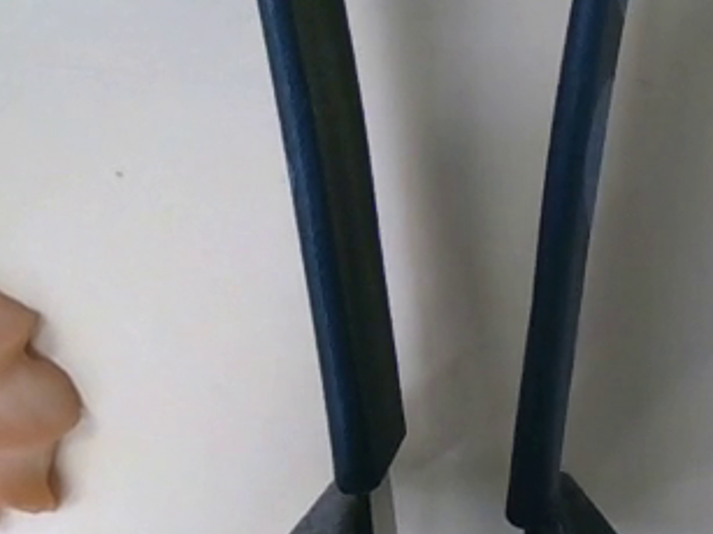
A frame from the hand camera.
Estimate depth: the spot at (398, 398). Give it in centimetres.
13.0 cm

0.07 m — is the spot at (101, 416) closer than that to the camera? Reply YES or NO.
NO

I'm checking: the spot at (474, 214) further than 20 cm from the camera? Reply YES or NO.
NO

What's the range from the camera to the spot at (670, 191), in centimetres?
13.3 cm

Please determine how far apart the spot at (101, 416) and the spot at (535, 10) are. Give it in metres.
0.092 m

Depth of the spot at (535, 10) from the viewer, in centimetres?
13.2 cm

